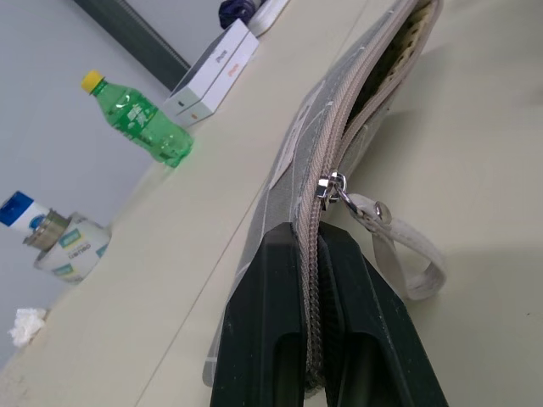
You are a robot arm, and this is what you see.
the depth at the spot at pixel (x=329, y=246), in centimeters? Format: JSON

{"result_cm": 7.5}

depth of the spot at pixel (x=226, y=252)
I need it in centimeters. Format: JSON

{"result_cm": 25.6}

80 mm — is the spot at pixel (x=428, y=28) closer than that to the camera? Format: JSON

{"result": false}

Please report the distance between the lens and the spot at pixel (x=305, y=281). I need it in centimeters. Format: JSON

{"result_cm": 7.4}

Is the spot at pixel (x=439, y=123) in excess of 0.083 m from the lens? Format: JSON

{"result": true}

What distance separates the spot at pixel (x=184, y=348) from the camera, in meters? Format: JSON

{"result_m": 0.220}

